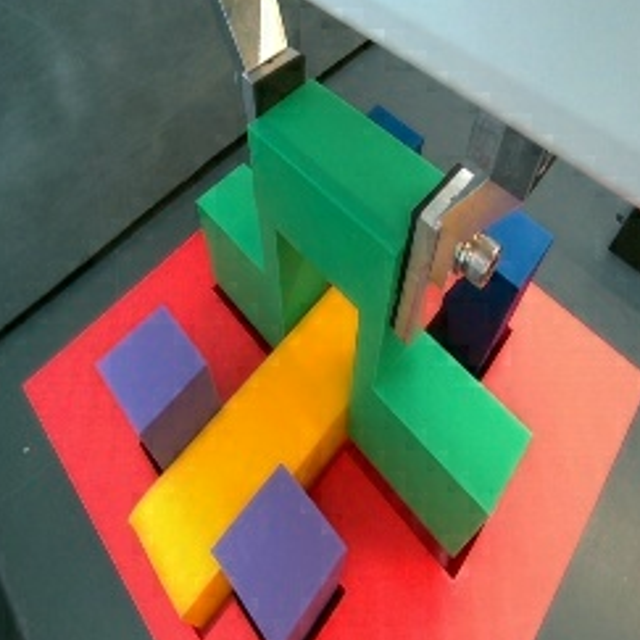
Which one is deeper in the image, the point at 354,404 or the point at 396,59? Tell me briefly.
Answer: The point at 396,59, it's more distant.
Which one is deeper in the image, the point at 48,343 or the point at 217,169? Tell me briefly.
Answer: The point at 217,169, it's more distant.
Which one is deeper in the image, the point at 14,506 or the point at 564,243? Tell me briefly.
Answer: The point at 564,243, it's more distant.
What's the camera depth reading for the point at 499,601? Tell me briefly.
Answer: 16.7 centimetres, roughly.
Checking: how far is the point at 564,243 from the point at 217,169? Tell me briefly.
Answer: Close to 28.7 centimetres.
